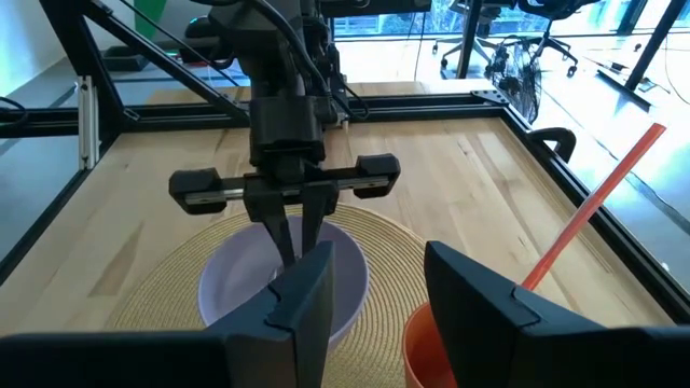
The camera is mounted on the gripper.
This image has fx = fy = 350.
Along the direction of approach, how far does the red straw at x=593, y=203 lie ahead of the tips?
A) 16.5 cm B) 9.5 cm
B)
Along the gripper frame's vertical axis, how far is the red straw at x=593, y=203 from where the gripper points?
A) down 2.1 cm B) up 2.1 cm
A)
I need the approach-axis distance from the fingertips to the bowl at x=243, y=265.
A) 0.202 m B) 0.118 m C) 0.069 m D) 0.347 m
A)
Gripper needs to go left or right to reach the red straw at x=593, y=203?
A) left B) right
B)
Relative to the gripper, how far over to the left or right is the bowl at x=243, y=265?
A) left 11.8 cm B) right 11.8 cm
A)
